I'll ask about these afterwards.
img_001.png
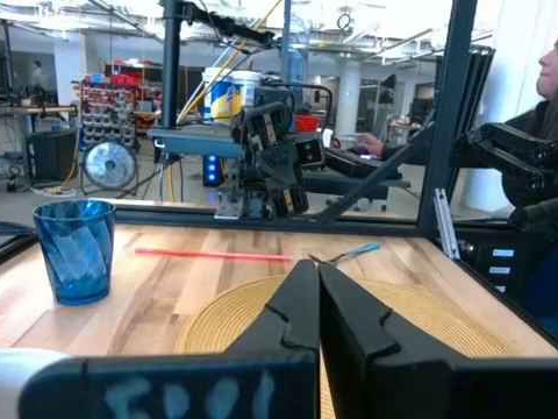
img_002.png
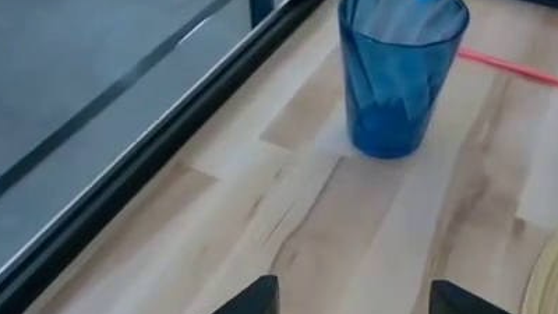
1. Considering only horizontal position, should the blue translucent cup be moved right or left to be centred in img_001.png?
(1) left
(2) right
(2)
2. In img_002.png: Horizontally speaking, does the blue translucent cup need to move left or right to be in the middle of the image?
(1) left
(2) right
(1)
